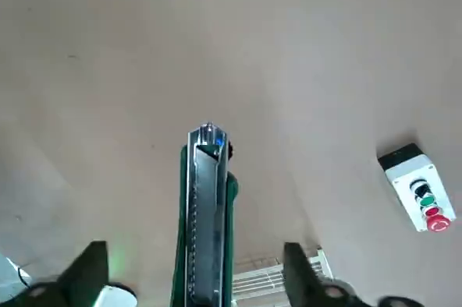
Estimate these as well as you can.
axial distance tip to the knife at pixel (206, 224) (cm)	1.4
the knife at pixel (206, 224) left-right offset (cm)	right by 0.4
